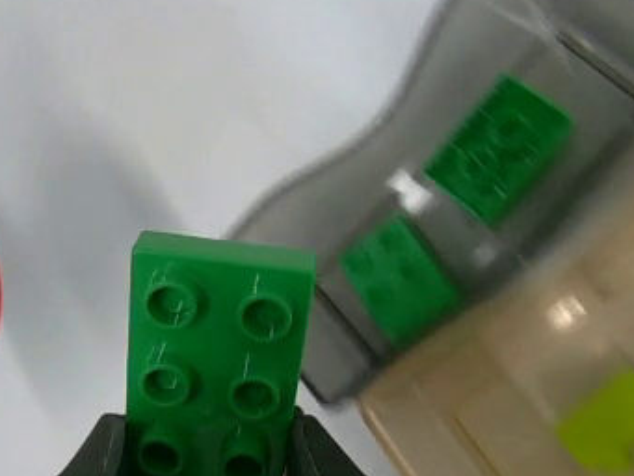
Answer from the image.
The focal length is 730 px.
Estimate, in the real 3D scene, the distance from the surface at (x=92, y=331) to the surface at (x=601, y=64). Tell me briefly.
Just about 27.1 cm.
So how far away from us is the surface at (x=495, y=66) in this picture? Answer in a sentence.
Its depth is about 30.3 cm.
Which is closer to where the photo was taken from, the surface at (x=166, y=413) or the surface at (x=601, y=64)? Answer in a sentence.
The surface at (x=166, y=413) is closer.
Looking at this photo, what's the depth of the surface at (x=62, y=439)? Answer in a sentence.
Its depth is about 38.3 cm.
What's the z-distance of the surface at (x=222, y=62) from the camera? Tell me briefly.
About 38.4 cm from the camera.
